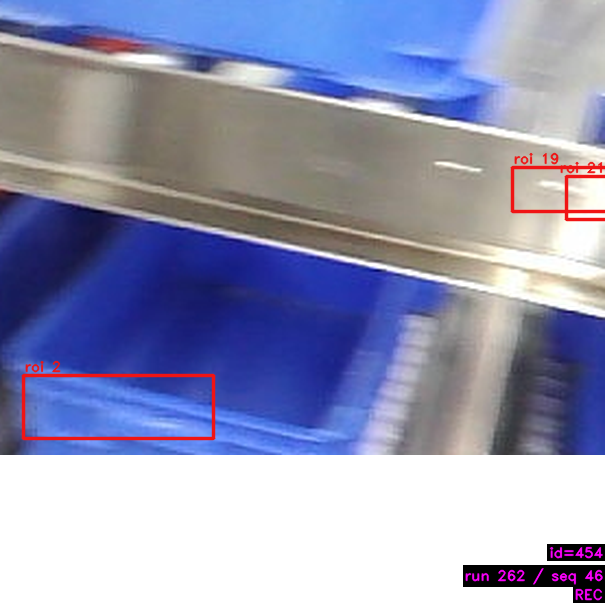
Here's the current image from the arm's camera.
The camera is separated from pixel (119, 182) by 24.7 inches.
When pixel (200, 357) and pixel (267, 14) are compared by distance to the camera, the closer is pixel (267, 14).
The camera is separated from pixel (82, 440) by 38.3 inches.
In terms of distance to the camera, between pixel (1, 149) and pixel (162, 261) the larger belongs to pixel (162, 261).
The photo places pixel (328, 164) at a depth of 23.2 inches.
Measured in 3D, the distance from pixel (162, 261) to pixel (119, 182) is 24.1 inches.
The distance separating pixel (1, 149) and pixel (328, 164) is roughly 7.9 inches.
